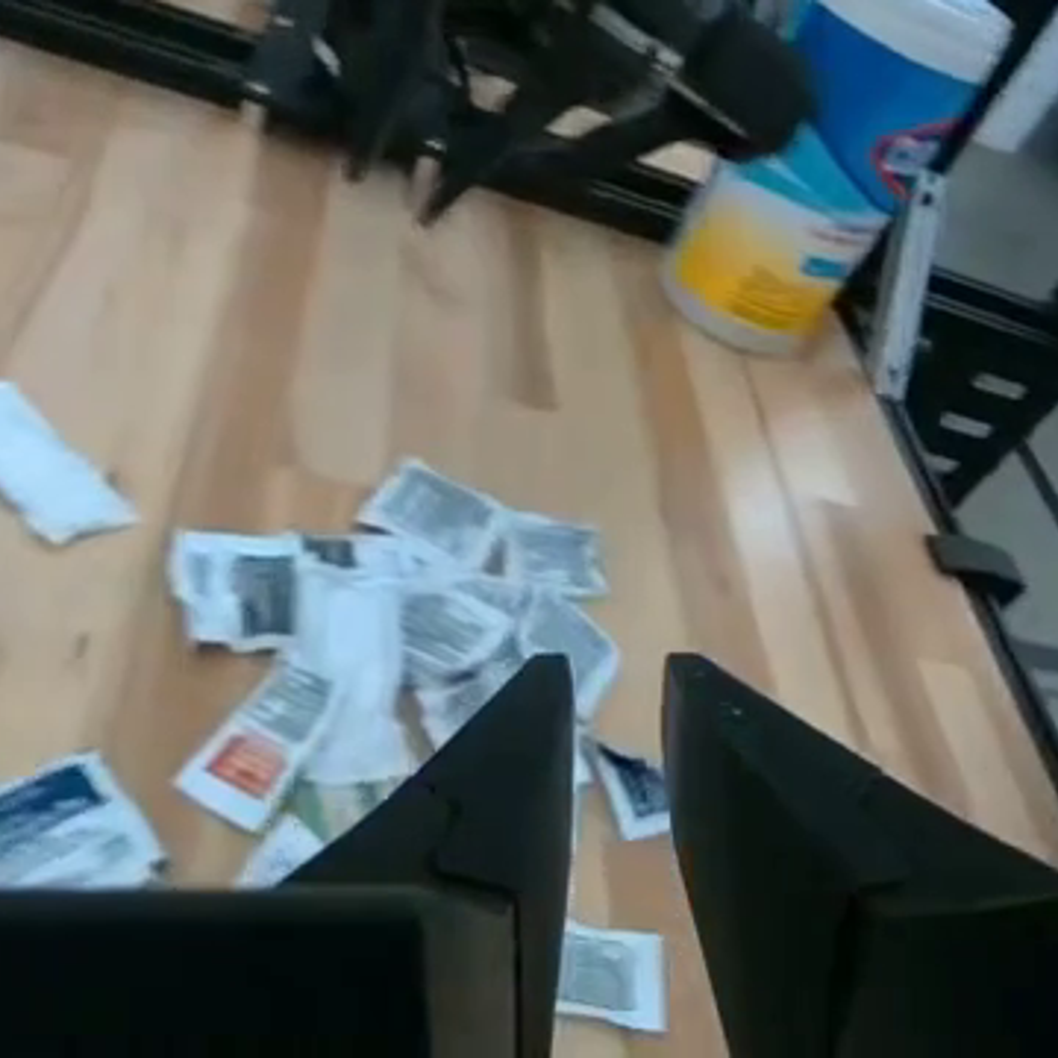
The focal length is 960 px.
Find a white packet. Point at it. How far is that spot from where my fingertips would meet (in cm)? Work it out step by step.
Where the fingertips would meet: at (623, 704), depth ~ 11.0 cm
White packet: at (69, 504), depth ~ 34.5 cm
Ahead = object depth - fingertip depth = 34.5 - 11.0 = 23.5 cm
Right of the fingertips ~ -18.0 cm
Down from the fingertips ~ -3.1 cm
Straight-line distance = sqrt(ahead**2 + right**2 + down**2) = sqrt(23.5**2 + (-18.0)**2 + (-3.1)**2) = 29.8 cm
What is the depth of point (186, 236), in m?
0.479
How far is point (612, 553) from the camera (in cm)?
43.4
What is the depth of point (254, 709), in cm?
31.4
